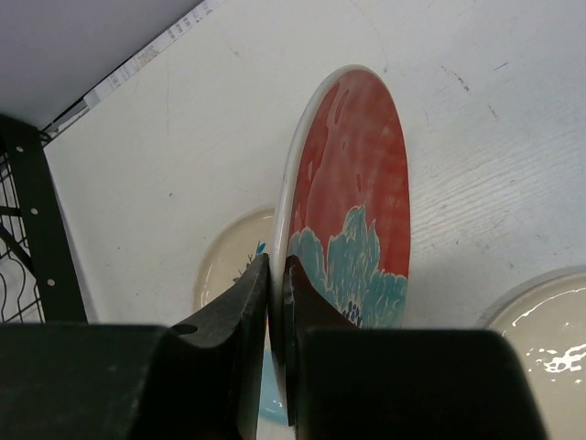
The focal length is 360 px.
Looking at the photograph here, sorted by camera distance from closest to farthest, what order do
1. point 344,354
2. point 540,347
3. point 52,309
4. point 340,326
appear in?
point 344,354, point 340,326, point 540,347, point 52,309

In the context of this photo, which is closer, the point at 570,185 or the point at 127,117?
the point at 570,185

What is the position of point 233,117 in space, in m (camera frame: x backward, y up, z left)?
(-0.391, 0.117, 0.065)

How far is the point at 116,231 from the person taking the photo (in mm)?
439

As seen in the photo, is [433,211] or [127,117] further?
[127,117]

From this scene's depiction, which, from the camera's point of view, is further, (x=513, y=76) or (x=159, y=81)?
(x=159, y=81)

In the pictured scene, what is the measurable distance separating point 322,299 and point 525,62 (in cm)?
31.1

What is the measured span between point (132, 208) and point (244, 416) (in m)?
0.395

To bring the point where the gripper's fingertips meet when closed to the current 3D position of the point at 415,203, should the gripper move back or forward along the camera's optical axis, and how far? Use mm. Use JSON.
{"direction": "forward", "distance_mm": 168}

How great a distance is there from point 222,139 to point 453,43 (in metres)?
0.244

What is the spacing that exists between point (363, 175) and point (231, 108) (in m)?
0.223

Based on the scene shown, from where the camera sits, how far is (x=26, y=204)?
0.428 m

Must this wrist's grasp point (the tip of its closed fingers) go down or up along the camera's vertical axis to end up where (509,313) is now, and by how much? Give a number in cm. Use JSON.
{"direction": "down", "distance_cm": 5.2}

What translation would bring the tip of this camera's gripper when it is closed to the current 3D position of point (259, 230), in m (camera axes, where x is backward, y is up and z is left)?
(-0.212, 0.011, 0.028)

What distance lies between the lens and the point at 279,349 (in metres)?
0.124

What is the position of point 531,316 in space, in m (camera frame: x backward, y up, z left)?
(-0.274, -0.070, -0.184)

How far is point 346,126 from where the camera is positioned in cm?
19.4

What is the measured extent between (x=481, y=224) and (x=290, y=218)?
0.224 metres

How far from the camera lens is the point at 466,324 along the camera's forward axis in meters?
0.297

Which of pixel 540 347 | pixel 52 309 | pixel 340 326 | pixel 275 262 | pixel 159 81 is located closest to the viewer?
pixel 340 326

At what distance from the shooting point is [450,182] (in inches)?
12.15

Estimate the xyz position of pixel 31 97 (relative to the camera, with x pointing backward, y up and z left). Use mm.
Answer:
(-471, 169, 348)

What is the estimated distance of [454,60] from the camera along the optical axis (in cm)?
31.4

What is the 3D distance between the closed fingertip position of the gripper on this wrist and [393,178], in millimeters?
153

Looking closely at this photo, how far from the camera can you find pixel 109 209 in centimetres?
44.5

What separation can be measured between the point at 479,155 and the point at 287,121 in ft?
0.600

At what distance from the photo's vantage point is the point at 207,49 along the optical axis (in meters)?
0.409
